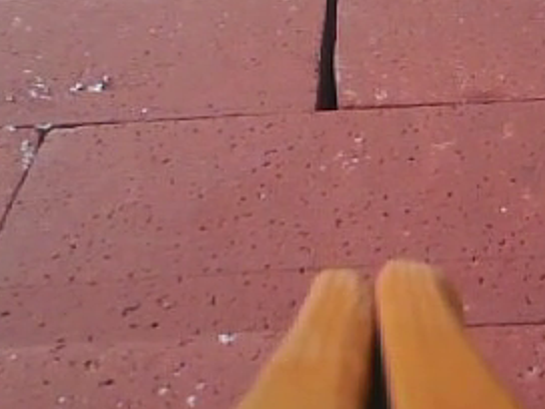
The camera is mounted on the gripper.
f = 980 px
Please tell me the depth of the spot at pixel [461, 113] as seen from the camera.
=> It's roughly 38.2 cm from the lens.
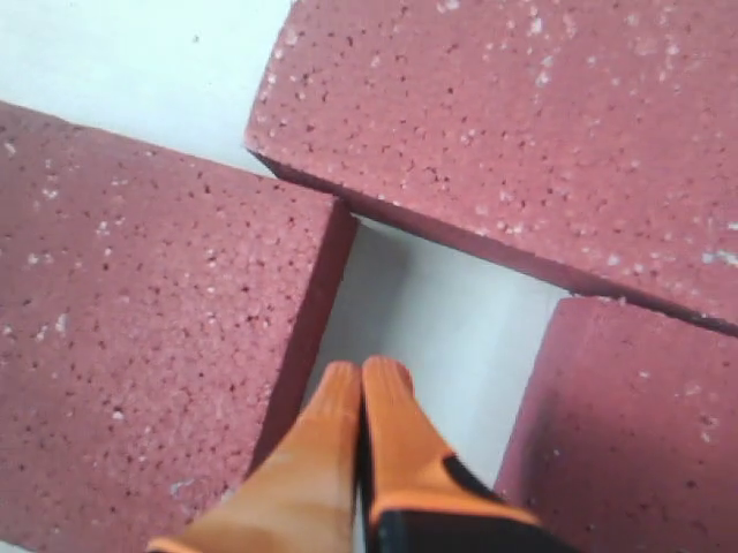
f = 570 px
Please tell me the depth of the spot at pixel [59, 110] as seen from the camera.
=> It's roughly 21.9 cm from the lens.
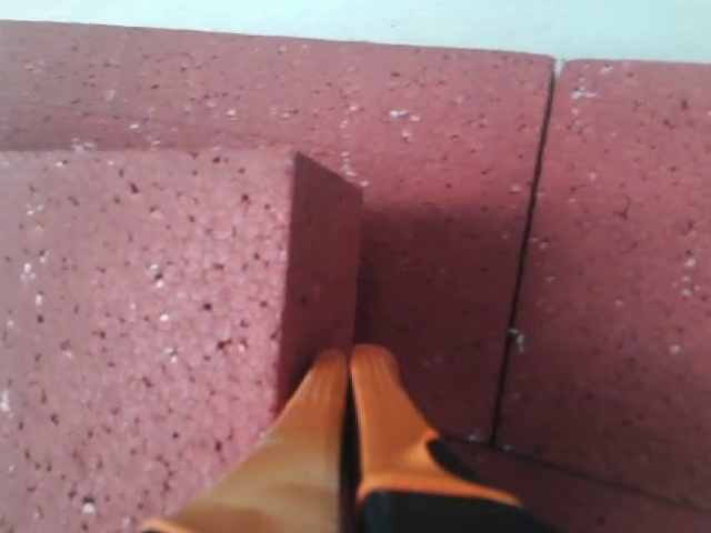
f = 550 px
Please tell me the depth of the spot at pixel [227, 78] as seen from the camera.
=> It's roughly 20.2 cm from the lens.
